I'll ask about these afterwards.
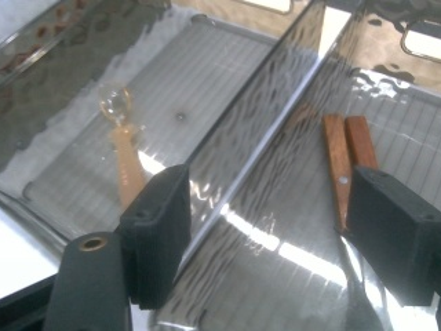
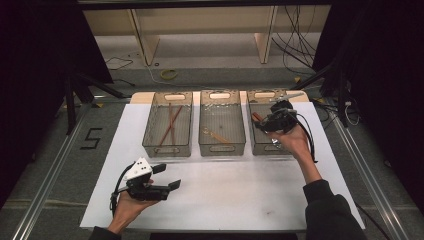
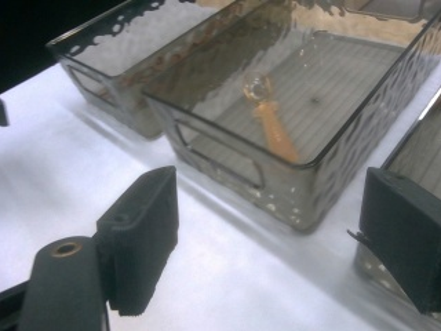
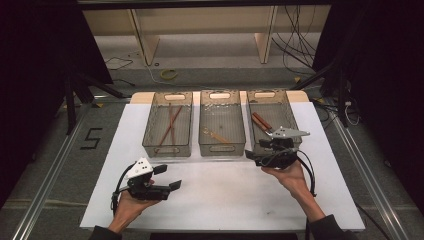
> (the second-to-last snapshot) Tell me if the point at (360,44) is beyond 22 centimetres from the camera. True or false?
true
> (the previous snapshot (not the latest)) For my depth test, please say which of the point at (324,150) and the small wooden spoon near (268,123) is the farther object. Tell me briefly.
Looks like the small wooden spoon near (268,123).
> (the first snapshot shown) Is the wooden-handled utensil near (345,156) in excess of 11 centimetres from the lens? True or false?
true
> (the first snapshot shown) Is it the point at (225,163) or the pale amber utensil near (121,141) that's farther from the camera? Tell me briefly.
The pale amber utensil near (121,141).
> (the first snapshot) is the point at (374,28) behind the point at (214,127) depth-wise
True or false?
true
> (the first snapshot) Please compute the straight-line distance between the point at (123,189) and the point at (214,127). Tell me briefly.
They're about 9.9 centimetres apart.
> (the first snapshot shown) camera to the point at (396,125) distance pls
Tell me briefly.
Somewhere near 23.5 centimetres.
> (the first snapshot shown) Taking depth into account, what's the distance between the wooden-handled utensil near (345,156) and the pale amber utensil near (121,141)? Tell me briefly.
Around 17.8 centimetres, point to point.
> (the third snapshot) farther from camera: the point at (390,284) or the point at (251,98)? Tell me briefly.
The point at (251,98) lies farther out.
